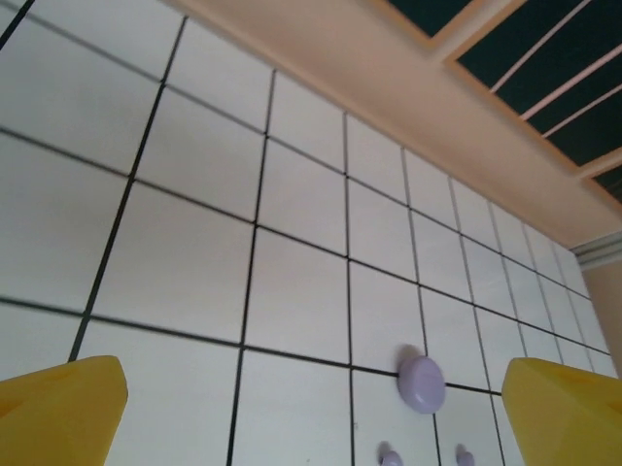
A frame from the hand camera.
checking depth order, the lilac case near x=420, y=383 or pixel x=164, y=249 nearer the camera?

Pretty sure it's pixel x=164, y=249.

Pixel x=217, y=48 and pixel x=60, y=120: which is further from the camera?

The more distant is pixel x=217, y=48.

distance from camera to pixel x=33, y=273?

Estimated at 21.2 cm.

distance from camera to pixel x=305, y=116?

41.6 cm from the camera.

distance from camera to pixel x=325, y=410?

About 28.6 cm from the camera.

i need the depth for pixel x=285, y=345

28.8 cm from the camera.

